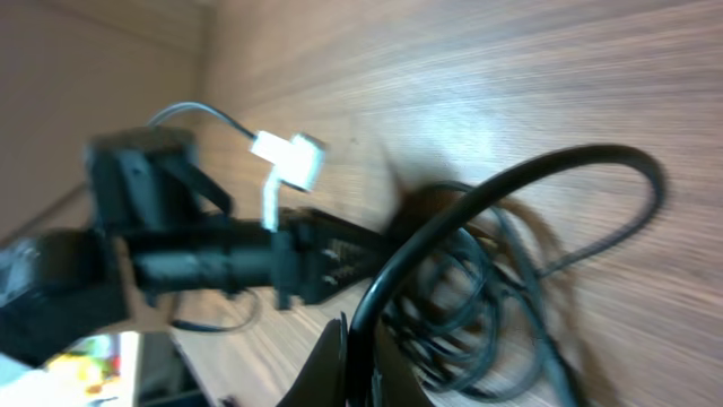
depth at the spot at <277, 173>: 0.279 m.
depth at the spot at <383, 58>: 0.359 m.
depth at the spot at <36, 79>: 0.690 m.
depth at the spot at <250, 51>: 0.616 m.
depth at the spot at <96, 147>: 0.228 m.
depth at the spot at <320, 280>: 0.270 m.
